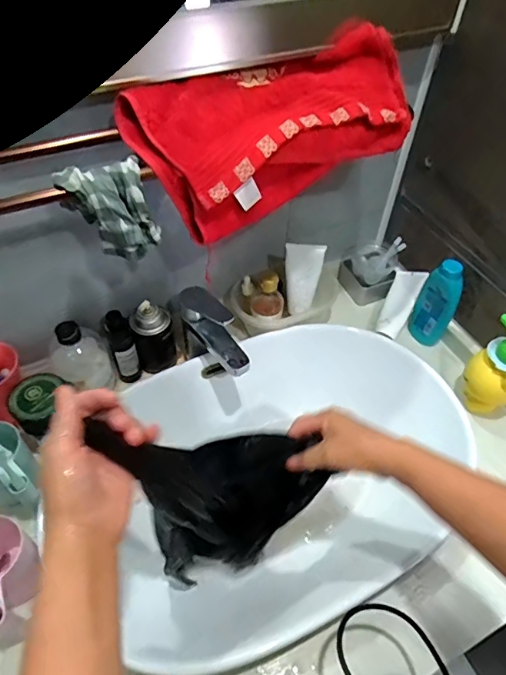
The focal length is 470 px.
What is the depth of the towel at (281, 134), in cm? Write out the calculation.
Endpoints: (122, 139), (397, 55)
Physical size ≈ 33.5 cm
Size in pixels = √((397 - 122)² + (139 - 55)²) = 288 px
Distance from the camera = focal length · physical size / size in pixels = 470 · 33.5 / 288 = 54.7 cm
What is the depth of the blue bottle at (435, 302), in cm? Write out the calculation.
Endpoints: (457, 260), (417, 342)
Physical size ≈ 15.0 cm
Size in pixels = √((457 - 417)² + (342 - 260)²) = 91 px
Distance from the camera = focal length · physical size / size in pixels = 470 · 15.0 / 91 = 77.5 cm
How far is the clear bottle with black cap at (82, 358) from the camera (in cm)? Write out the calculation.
Endpoints: (76, 322), (76, 388)
Physical size ≈ 9.5 cm
Size in pixels = 388 - 322 = 66 px
Distance from the camera = focal length · physical size / size in pixels = 470 · 9.5 / 66 = 67.7 cm
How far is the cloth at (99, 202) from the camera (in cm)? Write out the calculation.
Endpoints: (98, 165), (129, 261)
Physical size ≈ 10.2 cm
Size in pixels = √((129 - 98)² + (261 - 165)²) = 101 px
Distance from the camera = focal length · physical size / size in pixels = 470 · 10.2 / 101 = 47.5 cm
